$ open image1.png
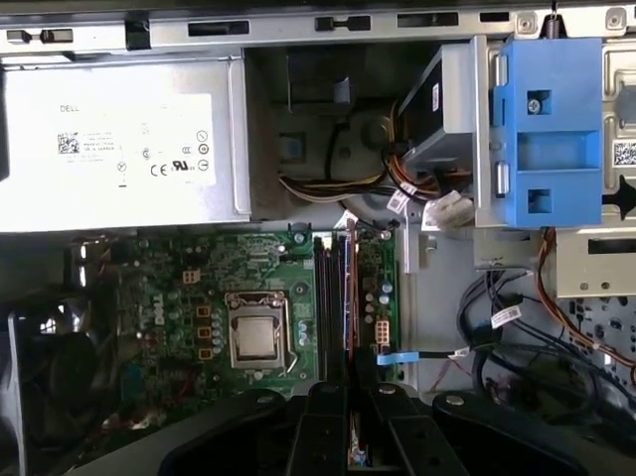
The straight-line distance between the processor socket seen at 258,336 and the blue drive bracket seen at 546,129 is 25.4cm.
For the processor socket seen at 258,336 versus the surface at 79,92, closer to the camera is the surface at 79,92.
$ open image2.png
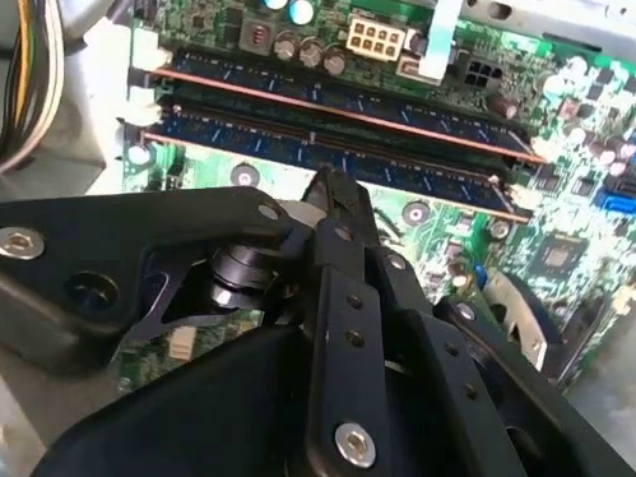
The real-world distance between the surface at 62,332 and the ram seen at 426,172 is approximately 15.0cm.
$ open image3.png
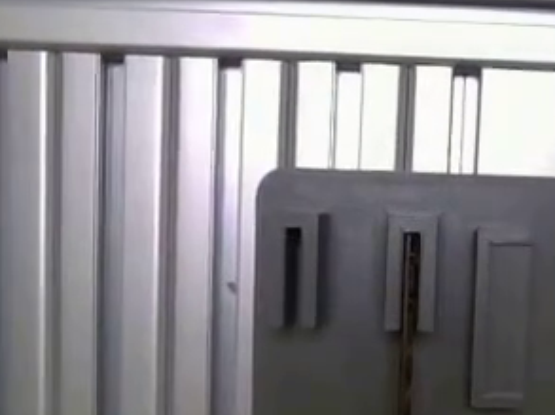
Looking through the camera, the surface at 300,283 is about 23.3cm away.
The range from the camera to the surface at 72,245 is 27.0cm.
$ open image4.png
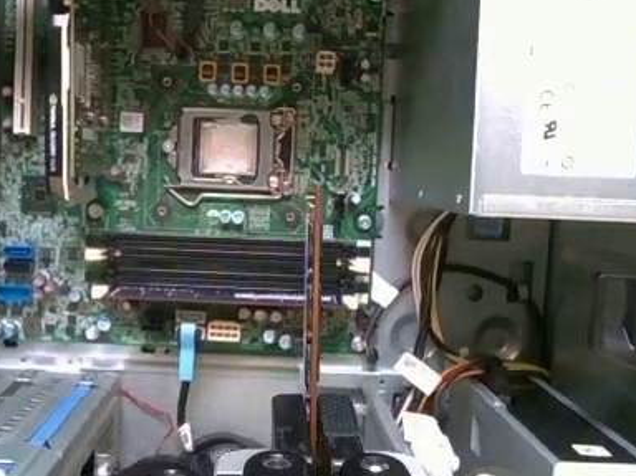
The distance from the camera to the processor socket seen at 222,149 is 37.1cm.
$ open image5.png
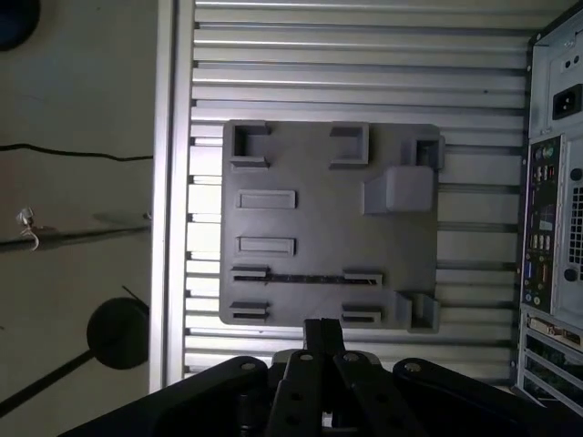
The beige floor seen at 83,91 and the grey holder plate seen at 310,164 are 112.9cm apart.
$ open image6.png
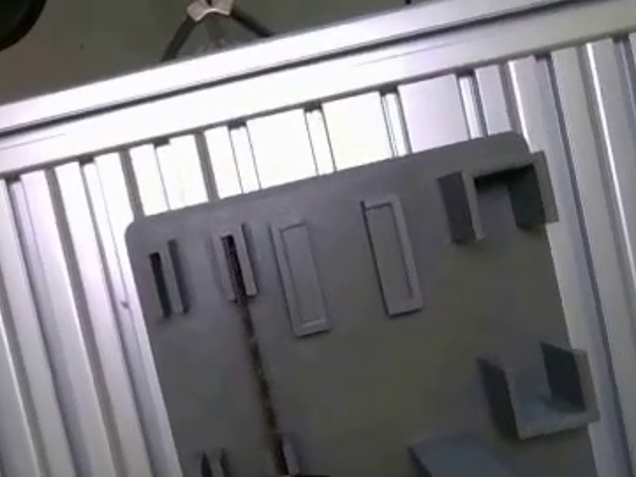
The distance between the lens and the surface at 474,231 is 32.5cm.
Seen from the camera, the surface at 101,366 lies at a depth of 34.9cm.
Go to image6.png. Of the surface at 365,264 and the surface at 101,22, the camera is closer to the surface at 365,264.
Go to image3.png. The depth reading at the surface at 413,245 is 23.2cm.
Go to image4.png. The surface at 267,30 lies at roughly 36.5cm from the camera.
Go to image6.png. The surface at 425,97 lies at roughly 36.6cm from the camera.
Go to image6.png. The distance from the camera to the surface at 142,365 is 35.1cm.
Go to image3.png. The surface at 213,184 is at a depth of 26.3cm.
